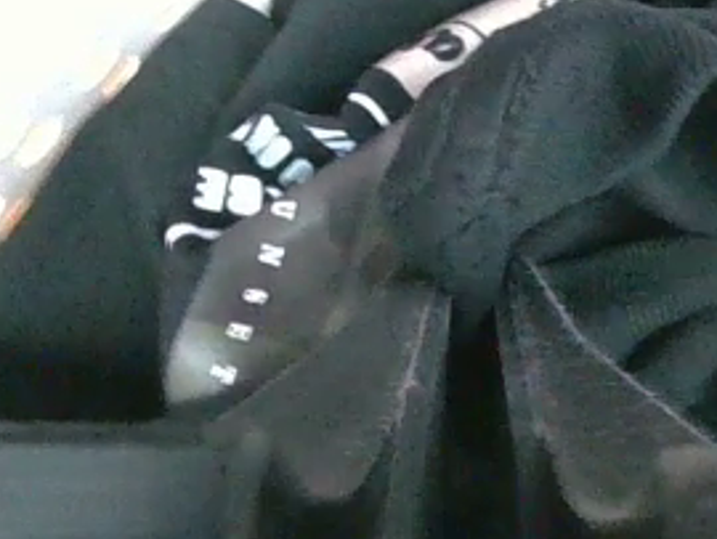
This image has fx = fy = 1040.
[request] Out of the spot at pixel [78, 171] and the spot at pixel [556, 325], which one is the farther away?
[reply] The spot at pixel [78, 171]
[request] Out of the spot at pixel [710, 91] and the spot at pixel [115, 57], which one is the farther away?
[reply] The spot at pixel [115, 57]
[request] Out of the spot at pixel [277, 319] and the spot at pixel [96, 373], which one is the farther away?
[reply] The spot at pixel [96, 373]
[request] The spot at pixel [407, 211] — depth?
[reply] Approx. 11.9cm
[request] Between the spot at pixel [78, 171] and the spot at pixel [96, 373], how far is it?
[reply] Approx. 3.3cm
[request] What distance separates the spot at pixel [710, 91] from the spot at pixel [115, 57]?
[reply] Approx. 9.9cm
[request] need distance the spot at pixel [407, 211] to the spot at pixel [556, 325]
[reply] Approx. 2.2cm
